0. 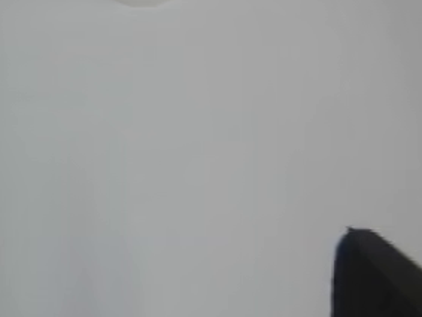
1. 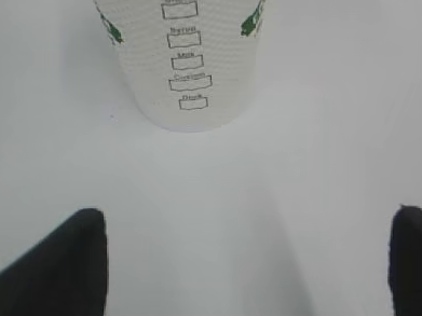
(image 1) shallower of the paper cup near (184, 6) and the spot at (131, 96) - the paper cup near (184, 6)
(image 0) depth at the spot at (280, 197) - 40.7 centimetres
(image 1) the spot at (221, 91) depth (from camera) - 22.3 centimetres
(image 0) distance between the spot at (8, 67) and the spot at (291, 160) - 18.0 centimetres
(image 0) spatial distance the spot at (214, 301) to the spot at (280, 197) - 7.2 centimetres
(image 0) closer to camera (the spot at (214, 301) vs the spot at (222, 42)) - the spot at (214, 301)
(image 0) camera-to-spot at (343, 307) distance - 11.1 centimetres
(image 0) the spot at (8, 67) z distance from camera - 44.0 centimetres
